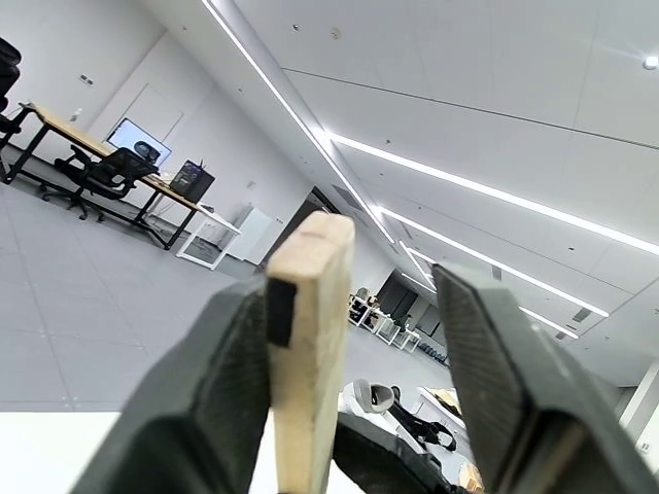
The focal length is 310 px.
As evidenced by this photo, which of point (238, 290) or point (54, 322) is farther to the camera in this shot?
point (54, 322)

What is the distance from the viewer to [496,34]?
184.0 centimetres

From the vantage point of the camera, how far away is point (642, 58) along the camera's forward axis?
1.50 meters

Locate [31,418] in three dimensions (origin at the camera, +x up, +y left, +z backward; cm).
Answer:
(-18.1, 36.3, -36.0)

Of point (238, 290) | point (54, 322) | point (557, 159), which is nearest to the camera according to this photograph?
point (238, 290)

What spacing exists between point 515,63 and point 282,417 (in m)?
2.49

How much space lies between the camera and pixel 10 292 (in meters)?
1.58

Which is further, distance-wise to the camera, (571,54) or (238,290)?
(571,54)

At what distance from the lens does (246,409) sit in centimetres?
6.8

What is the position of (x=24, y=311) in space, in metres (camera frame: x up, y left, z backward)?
(-0.233, 1.564, -1.529)

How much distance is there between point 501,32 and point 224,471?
2441mm

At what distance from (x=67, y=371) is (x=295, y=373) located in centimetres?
183.8

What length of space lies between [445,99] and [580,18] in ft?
3.28

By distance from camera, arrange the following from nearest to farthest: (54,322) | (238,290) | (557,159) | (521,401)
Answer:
(521,401) < (238,290) < (54,322) < (557,159)

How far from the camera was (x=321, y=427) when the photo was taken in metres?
0.10

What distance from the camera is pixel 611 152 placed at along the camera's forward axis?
205.1cm

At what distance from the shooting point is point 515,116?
87.90 inches

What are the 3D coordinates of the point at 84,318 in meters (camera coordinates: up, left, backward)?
(-0.311, 1.458, -1.782)

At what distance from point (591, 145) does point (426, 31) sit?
1342 mm

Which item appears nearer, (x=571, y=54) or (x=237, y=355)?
(x=237, y=355)

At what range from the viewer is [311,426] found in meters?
0.09

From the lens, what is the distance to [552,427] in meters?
0.05

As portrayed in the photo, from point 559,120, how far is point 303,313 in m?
2.65
